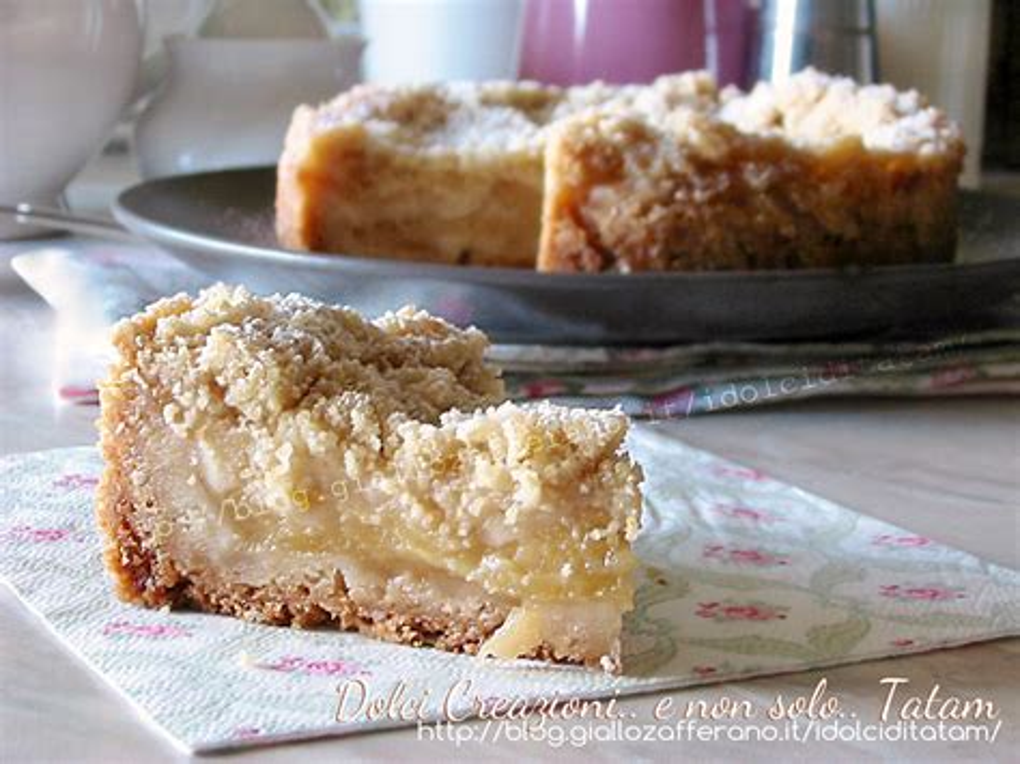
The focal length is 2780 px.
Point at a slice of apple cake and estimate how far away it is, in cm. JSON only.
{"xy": [360, 480], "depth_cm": 51.9}
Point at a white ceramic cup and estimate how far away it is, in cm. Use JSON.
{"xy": [237, 100], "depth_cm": 90.2}
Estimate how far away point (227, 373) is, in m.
0.524
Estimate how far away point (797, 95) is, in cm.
78.2
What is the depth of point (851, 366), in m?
0.670
